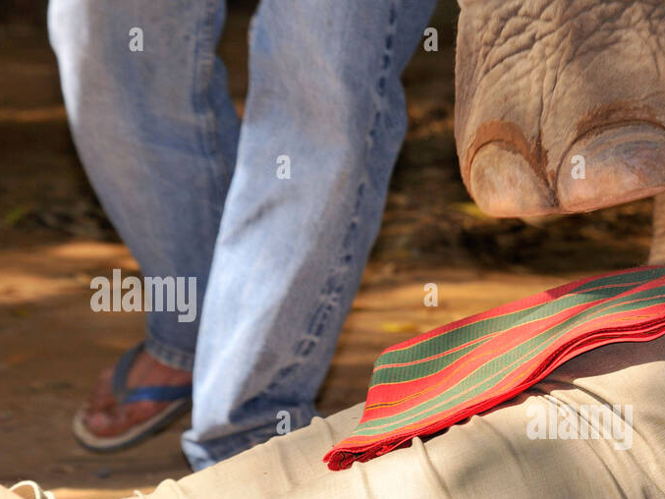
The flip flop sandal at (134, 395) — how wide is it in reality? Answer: About 0.3 ft, judging by the image.
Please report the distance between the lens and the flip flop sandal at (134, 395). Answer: Roughly 8.8 ft from the viewpoint.
